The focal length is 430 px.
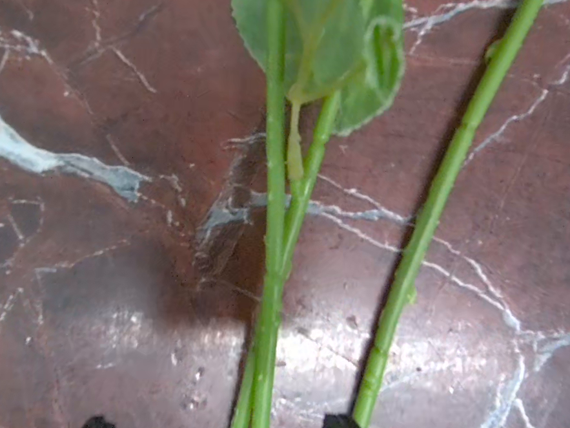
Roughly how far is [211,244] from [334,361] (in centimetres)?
5.3

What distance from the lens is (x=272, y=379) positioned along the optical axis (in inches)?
5.51

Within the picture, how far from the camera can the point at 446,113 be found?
134 millimetres

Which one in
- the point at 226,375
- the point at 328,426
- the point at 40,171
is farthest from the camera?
the point at 226,375

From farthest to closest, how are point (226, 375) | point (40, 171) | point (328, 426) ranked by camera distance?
point (226, 375)
point (40, 171)
point (328, 426)

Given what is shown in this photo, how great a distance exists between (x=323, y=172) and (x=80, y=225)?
7.5cm

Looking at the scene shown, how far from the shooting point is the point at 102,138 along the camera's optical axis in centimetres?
12.1

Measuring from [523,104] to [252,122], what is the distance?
7.9 cm

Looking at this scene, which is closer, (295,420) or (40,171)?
(40,171)

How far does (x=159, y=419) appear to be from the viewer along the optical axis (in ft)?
0.466

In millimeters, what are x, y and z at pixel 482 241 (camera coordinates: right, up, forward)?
(59, -7, 144)

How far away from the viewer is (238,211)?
0.132m

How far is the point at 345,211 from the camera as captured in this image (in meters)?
0.136

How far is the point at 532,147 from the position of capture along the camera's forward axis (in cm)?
14.0

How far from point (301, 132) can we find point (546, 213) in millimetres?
78

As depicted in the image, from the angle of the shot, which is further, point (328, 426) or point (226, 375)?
point (226, 375)

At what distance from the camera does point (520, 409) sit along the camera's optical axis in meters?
0.158

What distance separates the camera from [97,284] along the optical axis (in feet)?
0.427

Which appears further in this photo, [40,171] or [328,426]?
[40,171]

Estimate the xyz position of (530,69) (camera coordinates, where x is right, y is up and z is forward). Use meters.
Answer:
(0.069, 0.039, 0.135)

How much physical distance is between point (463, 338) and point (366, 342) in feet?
0.099

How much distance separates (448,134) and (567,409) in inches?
3.72

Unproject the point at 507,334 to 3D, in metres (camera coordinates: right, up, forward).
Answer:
(0.068, -0.035, 0.152)
